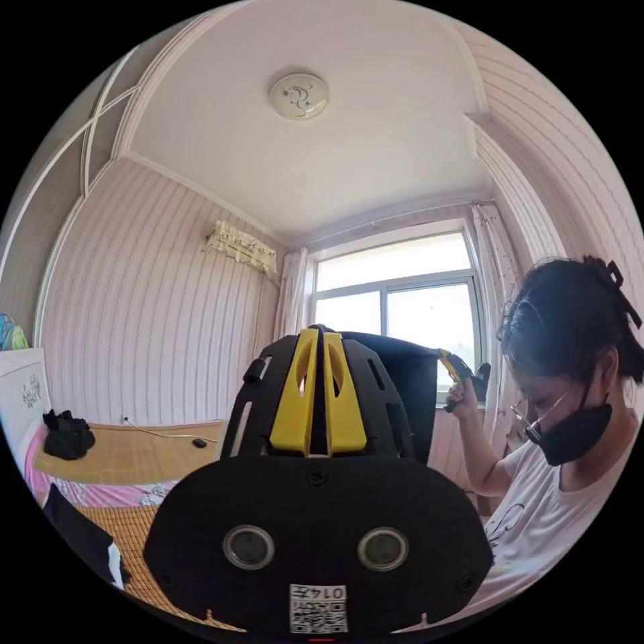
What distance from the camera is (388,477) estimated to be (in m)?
0.044

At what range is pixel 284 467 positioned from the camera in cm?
4.7

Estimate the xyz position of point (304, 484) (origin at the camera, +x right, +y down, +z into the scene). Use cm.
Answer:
(-0.6, 4.5, 4.3)

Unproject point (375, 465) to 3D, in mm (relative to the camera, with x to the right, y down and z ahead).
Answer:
(16, 43, 48)

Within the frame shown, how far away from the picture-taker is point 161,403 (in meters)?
1.536

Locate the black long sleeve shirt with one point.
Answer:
(406, 382)

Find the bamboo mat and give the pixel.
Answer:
(127, 456)

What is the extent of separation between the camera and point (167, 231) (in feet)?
5.670

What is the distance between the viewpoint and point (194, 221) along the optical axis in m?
2.012

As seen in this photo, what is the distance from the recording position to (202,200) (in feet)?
6.799

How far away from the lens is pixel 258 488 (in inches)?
1.61

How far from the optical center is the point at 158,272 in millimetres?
1679
